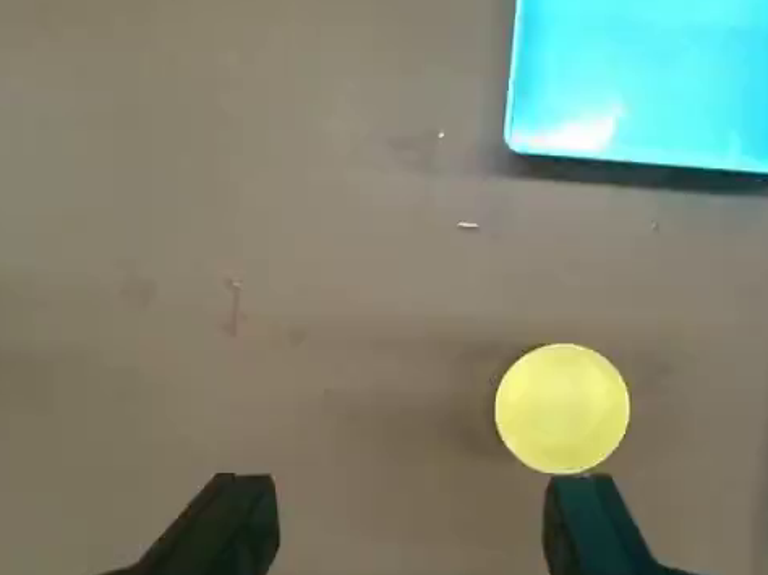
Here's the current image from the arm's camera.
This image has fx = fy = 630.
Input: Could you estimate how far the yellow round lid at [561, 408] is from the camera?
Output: 58.0 cm
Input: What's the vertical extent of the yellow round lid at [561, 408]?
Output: 3.5 cm
